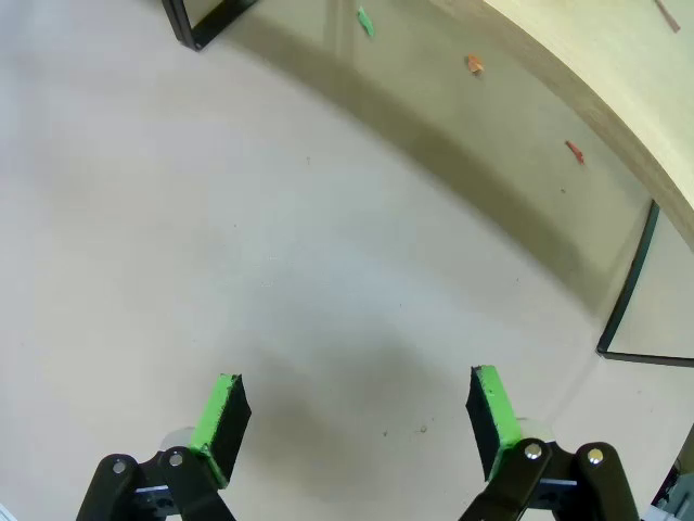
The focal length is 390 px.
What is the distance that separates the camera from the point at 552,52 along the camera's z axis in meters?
0.101

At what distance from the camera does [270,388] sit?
0.237 metres

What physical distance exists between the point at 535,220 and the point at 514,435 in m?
0.217

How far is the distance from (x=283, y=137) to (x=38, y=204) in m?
0.195

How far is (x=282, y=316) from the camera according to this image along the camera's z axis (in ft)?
0.794

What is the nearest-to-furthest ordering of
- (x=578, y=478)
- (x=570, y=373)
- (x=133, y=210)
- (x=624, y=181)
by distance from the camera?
(x=578, y=478) → (x=133, y=210) → (x=570, y=373) → (x=624, y=181)

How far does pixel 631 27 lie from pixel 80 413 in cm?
38.2

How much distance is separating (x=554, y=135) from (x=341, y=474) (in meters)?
0.305

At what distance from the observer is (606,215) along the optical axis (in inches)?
10.97

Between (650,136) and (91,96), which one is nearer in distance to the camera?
(650,136)

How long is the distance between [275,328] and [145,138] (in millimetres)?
162

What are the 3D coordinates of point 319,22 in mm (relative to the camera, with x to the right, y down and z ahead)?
(-22, -192, 266)

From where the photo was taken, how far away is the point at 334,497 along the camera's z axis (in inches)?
9.22

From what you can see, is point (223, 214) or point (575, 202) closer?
point (223, 214)

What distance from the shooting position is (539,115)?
280 millimetres

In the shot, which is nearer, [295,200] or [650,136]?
[650,136]

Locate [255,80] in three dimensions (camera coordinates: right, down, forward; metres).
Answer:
(-0.066, -0.134, 0.255)

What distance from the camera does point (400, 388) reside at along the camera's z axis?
24.6 cm

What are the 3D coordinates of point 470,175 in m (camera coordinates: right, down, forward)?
(0.087, -0.066, 0.266)

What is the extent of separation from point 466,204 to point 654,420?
0.912 ft

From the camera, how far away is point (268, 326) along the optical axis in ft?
0.789

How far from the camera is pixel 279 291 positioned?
24.3cm

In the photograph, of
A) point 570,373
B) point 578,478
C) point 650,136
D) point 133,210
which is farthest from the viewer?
point 570,373
